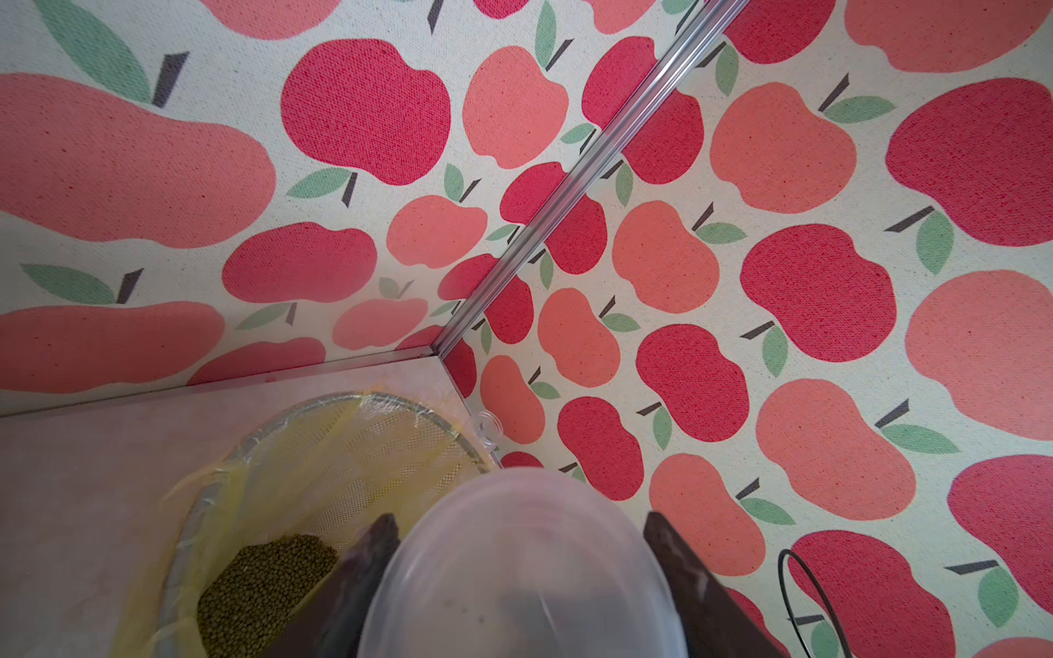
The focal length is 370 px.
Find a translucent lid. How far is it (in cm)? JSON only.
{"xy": [576, 577], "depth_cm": 8.1}
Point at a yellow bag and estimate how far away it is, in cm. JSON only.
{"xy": [349, 458], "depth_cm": 34.3}
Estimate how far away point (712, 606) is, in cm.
6.5
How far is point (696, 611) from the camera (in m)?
0.07
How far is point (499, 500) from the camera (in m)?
0.09
